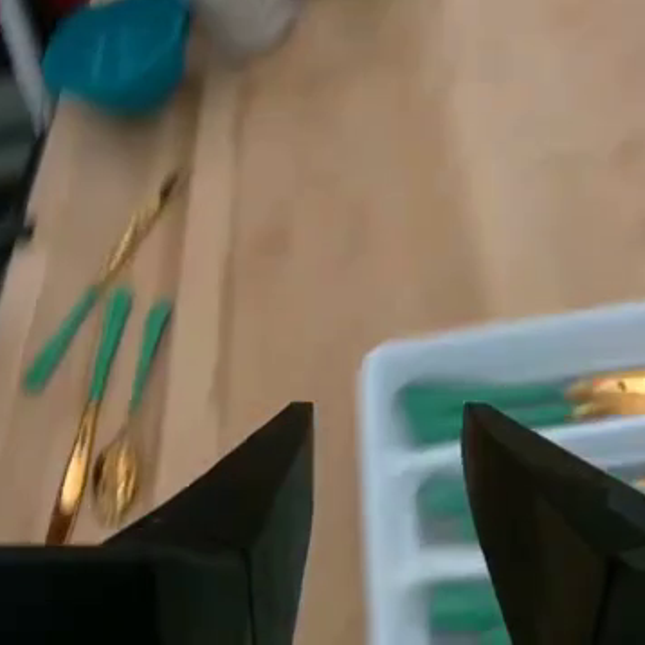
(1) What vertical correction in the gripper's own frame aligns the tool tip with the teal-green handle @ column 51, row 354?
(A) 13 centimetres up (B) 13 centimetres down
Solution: (B) 13 centimetres down
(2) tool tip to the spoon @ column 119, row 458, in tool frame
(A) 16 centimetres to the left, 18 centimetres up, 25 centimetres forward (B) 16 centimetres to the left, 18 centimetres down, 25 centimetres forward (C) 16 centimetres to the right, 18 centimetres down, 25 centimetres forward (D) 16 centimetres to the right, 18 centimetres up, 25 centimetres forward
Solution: (B) 16 centimetres to the left, 18 centimetres down, 25 centimetres forward
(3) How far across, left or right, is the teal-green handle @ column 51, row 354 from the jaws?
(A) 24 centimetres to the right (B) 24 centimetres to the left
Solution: (B) 24 centimetres to the left
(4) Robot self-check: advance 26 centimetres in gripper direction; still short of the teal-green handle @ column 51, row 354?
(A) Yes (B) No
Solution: (A) Yes
